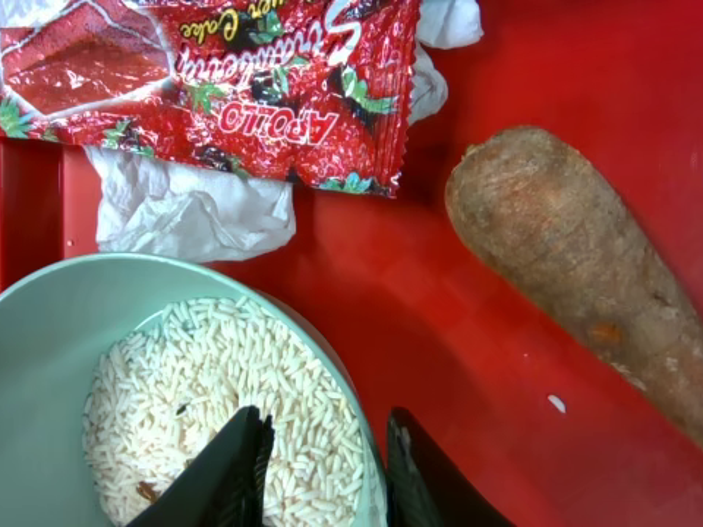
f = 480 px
The straight-line distance between the gripper tips and the red tray @ 653,79 is 12.2 cm.
In gripper coordinates, the offset from the fingertips to the pale green bowl @ 9,476 is 8.6 cm left, 3.7 cm down and 1.9 cm forward.
